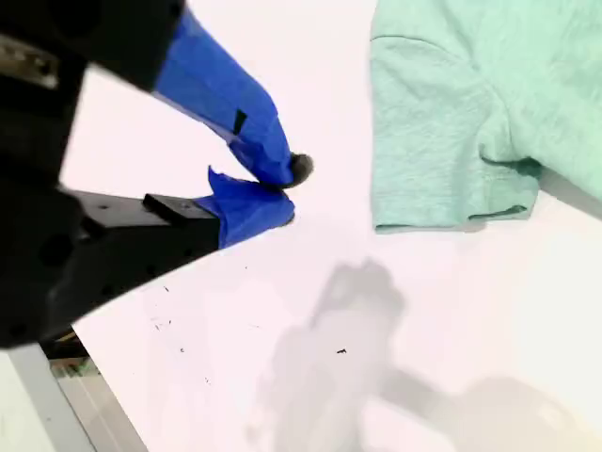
Q: Length of the straight line joining pixel (309, 367) and pixel (377, 418)? [mm]
A: Around 40 millimetres.
Q: Pixel (395, 109) and pixel (404, 108): distance? [mm]
A: Around 5 millimetres.
Q: Camera distance of pixel (522, 305)? [mm]
A: Around 136 millimetres.
Q: Going by depth from the camera, is pixel (404, 108) the nearer one relative to pixel (172, 153)?
A: Yep.
Q: checking depth order, pixel (395, 109) or pixel (509, 415) nearer the camera?
A: Pixel (509, 415).
Q: how far away is pixel (309, 367) from the camera in this shot
[mm]
A: Around 186 millimetres.
Q: If I'm looking through this camera, how far away is pixel (377, 418)? [mm]
A: Around 163 millimetres.
Q: Roughly how far is pixel (522, 305) from pixel (509, 415) in the actual scene? [mm]
A: Around 41 millimetres.
